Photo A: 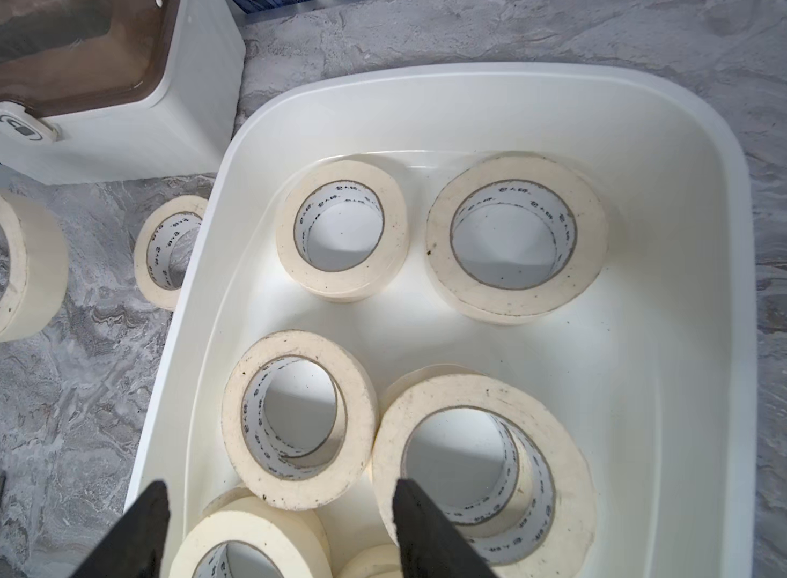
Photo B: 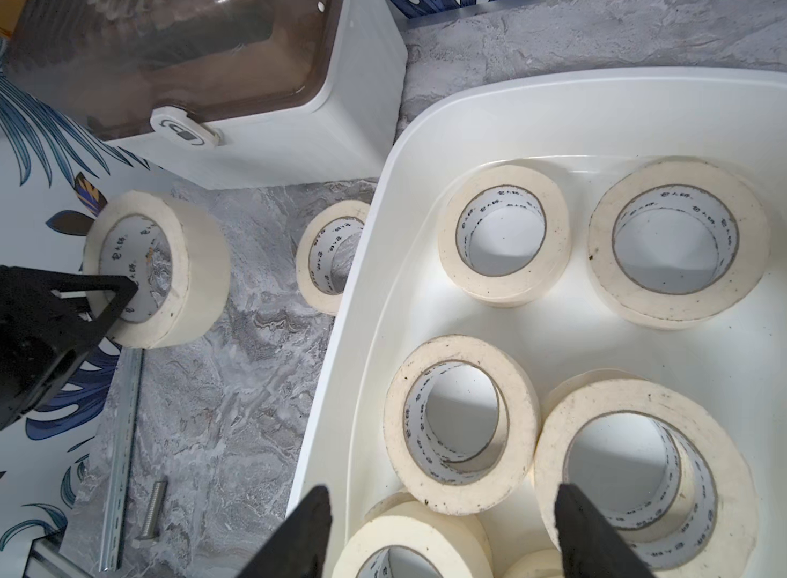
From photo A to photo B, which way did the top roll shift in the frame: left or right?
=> Right
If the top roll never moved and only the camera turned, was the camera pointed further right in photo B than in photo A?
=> No
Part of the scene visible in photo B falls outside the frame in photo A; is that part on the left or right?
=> Left
